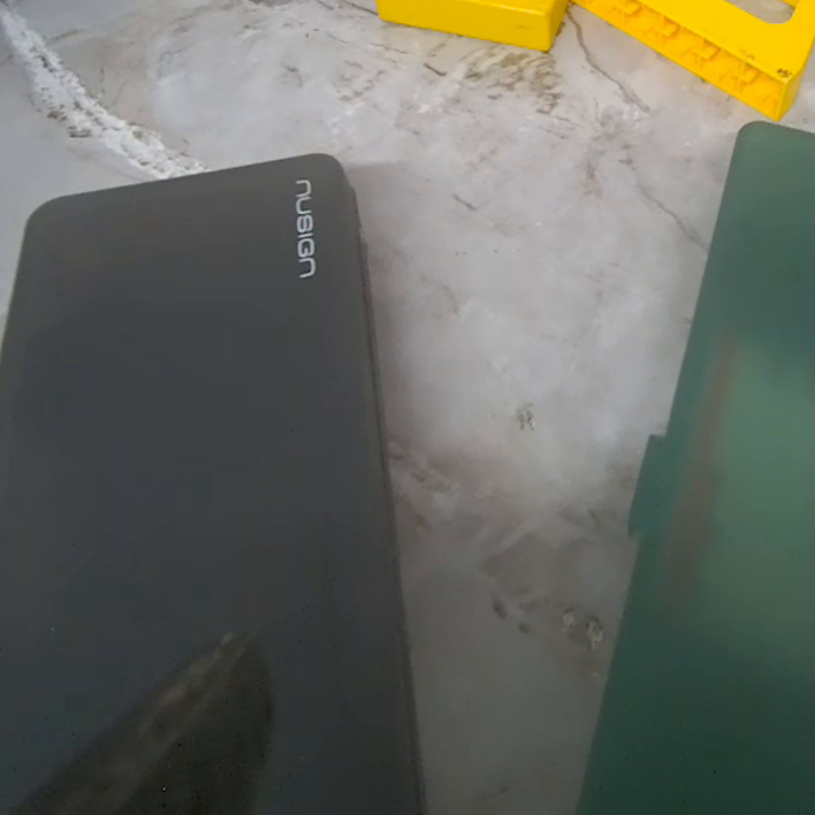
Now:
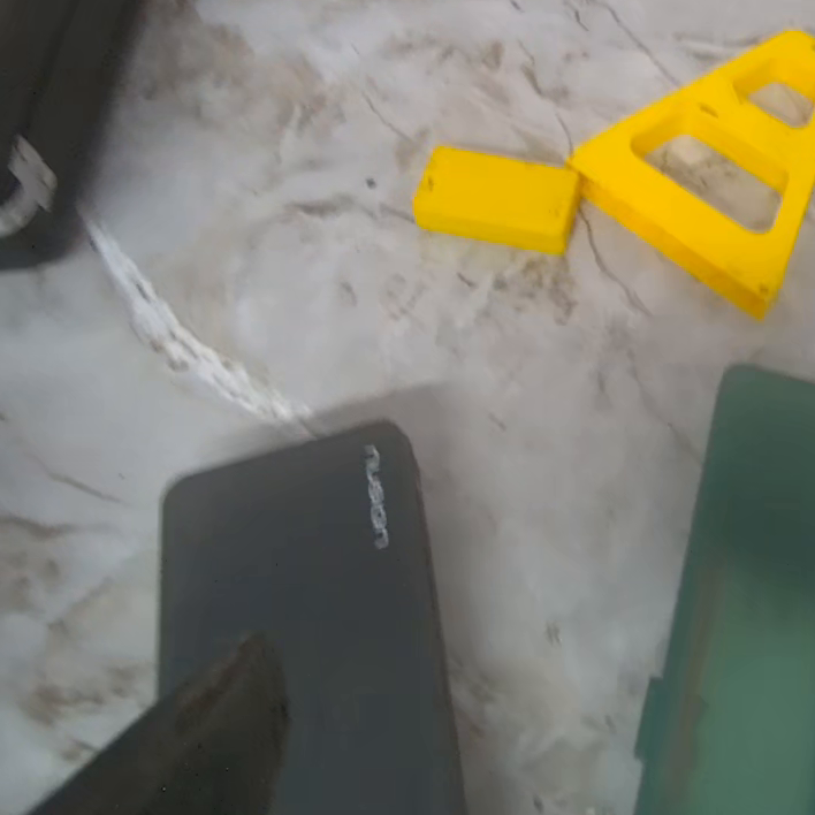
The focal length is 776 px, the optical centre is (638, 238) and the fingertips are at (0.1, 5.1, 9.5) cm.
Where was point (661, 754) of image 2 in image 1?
[662, 529]
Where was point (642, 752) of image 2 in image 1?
[637, 529]
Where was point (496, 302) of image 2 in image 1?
[468, 90]
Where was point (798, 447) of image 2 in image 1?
out of view
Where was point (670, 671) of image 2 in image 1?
[674, 433]
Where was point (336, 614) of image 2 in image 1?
[240, 352]
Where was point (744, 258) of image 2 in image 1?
[758, 45]
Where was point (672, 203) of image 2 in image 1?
out of view
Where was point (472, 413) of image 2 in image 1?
[433, 193]
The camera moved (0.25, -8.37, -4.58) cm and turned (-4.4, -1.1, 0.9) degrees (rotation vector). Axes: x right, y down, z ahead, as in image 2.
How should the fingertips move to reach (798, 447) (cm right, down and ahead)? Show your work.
Same point in image 1: out of view, so can't triangulate
Estimated depth ≈ 24.1 cm
Right of the camera ≈ 5.0 cm
Down from the camera ≈ 6.0 cm
From the fingertips = (right, down, depth) − fingertips = (5.0, 6.0, 24.1) − (0.1, 5.1, 9.5) = (4.9, 0.9, 14.6) cm
Between the fingers? no
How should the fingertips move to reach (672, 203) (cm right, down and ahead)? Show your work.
Same point in image 1: out of view, so can't triangulate
Estimated depth ≈ 29.8 cm
Right of the camera = (x − centre x) × depth / focal length = (672 − 638) × 29.8 / 776 = 1.3 cm
Down from the camera = (y − centre y) × depth / focal length = (203 − 238) × 29.8 / 776 = -1.3 cm
From the fingertips = (right, down, depth) − fingertips = (1.3, -1.3, 29.8) − (0.1, 5.1, 9.5) = (1.2, -6.4, 20.3) cm
Between the fingers? no
